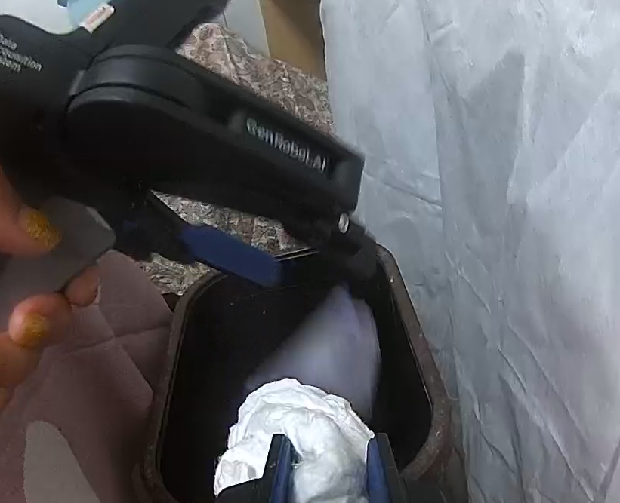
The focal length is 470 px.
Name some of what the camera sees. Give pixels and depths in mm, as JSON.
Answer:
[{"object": "pink spotted cloth", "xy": [57, 485], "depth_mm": 186}, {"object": "bin", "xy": [414, 334], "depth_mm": 330}]

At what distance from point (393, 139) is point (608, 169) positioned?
305mm

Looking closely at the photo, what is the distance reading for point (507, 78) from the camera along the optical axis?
24.8 cm

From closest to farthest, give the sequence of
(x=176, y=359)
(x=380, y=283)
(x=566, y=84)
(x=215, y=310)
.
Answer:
(x=566, y=84)
(x=176, y=359)
(x=380, y=283)
(x=215, y=310)

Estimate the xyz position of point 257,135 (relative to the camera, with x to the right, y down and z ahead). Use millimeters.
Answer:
(-14, -31, 122)

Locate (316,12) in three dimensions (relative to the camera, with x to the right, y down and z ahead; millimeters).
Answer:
(12, -666, 1163)

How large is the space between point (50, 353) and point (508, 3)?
33.8 cm

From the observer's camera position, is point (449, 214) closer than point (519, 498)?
No

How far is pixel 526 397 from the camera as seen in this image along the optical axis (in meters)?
0.255

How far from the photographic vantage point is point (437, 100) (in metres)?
0.347

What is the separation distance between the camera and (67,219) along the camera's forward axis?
0.127 m

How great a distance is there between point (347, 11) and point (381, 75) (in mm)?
109

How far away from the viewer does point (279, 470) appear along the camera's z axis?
0.097 m

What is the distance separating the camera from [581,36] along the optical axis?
0.609 feet

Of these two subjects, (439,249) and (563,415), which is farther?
(439,249)

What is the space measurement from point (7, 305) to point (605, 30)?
0.262 m

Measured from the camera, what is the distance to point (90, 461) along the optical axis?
0.233 metres

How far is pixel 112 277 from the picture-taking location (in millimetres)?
362
